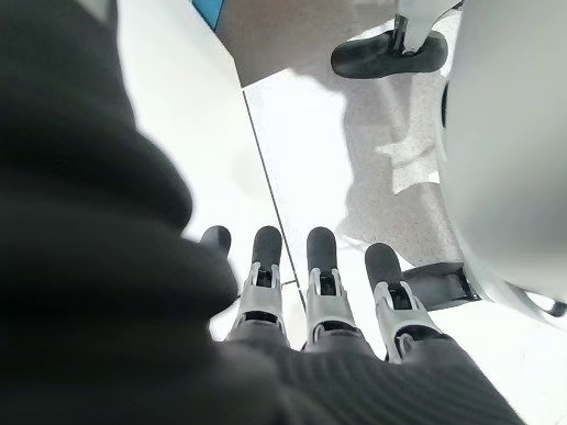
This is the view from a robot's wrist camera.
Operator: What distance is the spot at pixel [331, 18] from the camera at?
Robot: Roughly 587mm
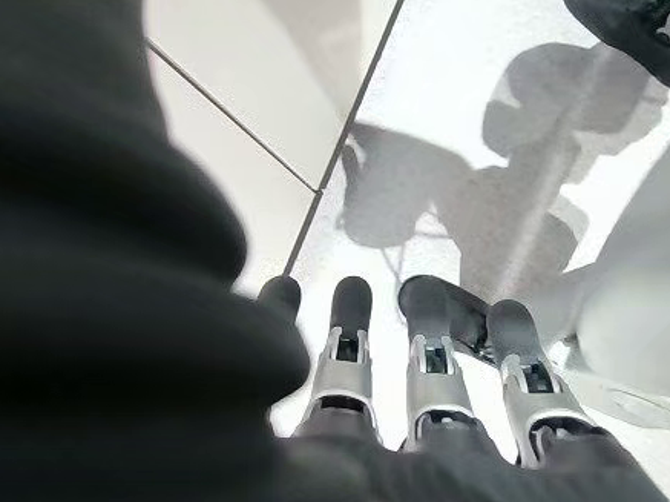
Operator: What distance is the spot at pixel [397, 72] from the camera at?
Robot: Roughly 494mm
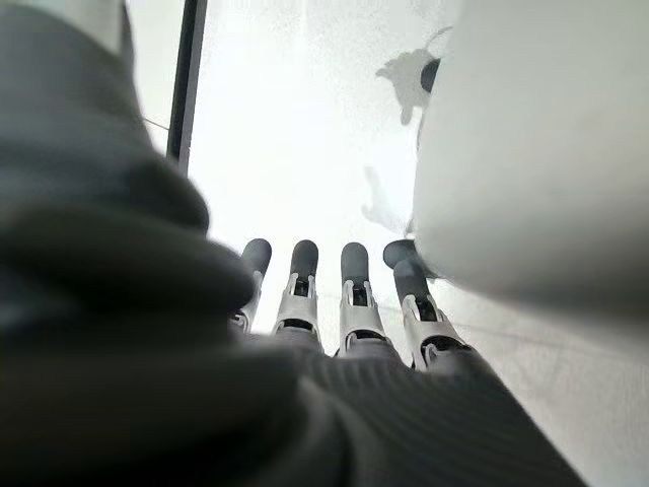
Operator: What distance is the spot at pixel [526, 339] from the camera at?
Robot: Roughly 460mm
